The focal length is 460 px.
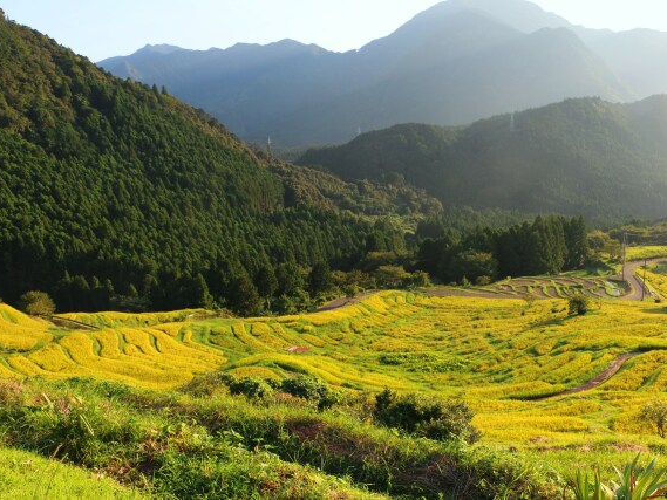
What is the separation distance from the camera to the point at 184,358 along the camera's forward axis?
36449 millimetres

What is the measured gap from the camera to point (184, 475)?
7.18m

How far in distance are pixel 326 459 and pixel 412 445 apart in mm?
1679

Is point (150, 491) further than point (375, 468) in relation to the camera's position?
No

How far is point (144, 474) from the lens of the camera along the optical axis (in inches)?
294

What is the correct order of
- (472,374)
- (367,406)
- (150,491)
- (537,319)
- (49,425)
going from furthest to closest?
(537,319), (472,374), (367,406), (49,425), (150,491)

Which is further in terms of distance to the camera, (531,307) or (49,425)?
(531,307)

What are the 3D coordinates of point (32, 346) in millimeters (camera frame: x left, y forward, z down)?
(22587, 34633, 7243)

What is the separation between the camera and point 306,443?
9.16m

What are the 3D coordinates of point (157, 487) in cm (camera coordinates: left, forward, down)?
(266, 697, 361)

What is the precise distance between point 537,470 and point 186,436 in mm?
6263

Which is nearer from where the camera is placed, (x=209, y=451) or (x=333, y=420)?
(x=209, y=451)

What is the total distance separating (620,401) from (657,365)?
8.72 m

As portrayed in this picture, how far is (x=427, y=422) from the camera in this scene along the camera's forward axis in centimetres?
1262

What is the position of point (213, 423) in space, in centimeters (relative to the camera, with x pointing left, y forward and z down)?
(258, 992, 376)

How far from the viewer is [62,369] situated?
30363 mm

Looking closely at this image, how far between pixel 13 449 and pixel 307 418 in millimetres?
5307

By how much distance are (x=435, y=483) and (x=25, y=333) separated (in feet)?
141

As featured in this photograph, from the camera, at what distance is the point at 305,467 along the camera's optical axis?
7901mm

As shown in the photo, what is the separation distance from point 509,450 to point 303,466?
5.41 metres

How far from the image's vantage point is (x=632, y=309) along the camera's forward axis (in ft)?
190

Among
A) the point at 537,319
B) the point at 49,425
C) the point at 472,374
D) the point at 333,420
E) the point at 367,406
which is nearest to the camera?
the point at 49,425

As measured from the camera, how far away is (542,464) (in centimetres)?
839
